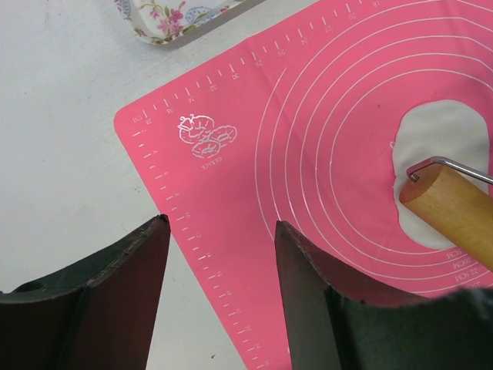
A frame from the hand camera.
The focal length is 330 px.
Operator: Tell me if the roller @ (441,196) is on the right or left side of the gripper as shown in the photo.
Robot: right
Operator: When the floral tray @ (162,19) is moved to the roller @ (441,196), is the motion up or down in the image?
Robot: down
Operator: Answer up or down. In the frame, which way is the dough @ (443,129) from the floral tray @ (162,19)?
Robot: down
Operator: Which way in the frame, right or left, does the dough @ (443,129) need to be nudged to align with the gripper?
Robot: left
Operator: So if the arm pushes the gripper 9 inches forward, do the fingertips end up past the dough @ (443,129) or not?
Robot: yep
